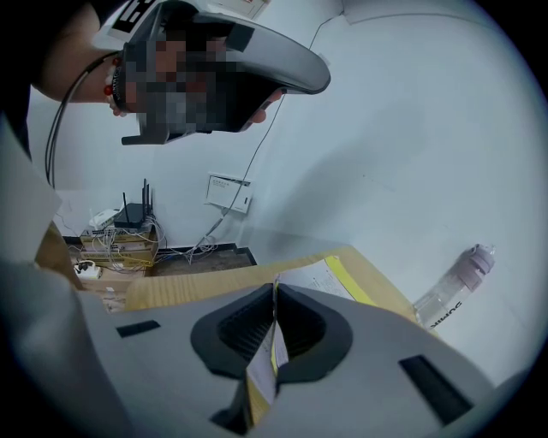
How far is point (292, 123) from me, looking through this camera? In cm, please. ~75.1cm
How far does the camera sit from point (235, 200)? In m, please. ~0.864m
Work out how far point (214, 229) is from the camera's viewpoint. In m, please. ~0.968m
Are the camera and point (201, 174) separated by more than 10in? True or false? true
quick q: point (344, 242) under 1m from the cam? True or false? true
